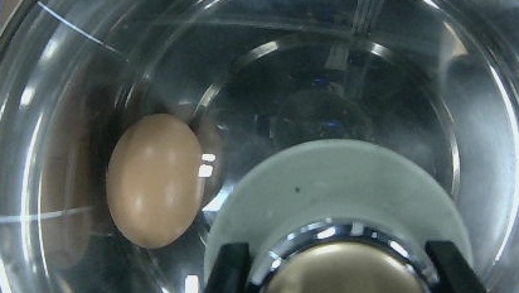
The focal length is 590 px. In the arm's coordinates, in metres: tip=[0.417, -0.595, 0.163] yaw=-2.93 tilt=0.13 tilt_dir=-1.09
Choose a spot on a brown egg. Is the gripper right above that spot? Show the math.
Brown egg: pixel (154, 182)
Going straight down, the gripper lands at: (335, 274)
Offset right in the image ≈ -0.074 m
Offset up in the image ≈ 0.010 m
Image right, in the arm's axes = (cos(yaw), sin(yaw)) = (cos(-2.93), sin(-2.93)) = (-0.978, -0.210)
Image up, in the arm's axes = (-sin(yaw), cos(yaw)) = (0.210, -0.978)
Move = offset right × image right + offset up × image up = -0.074 × (-0.978, -0.210) + 0.010 × (0.210, -0.978) = (0.074, 0.006) m
Target = tip + move = (0.417, -0.595) + (0.074, 0.006) = (0.491, -0.589) m
Distance to move = √(0.074² + 0.006²) = 0.074 m
Lined up (within 0.02 m)? 0.074 ≥ 0.02, so no
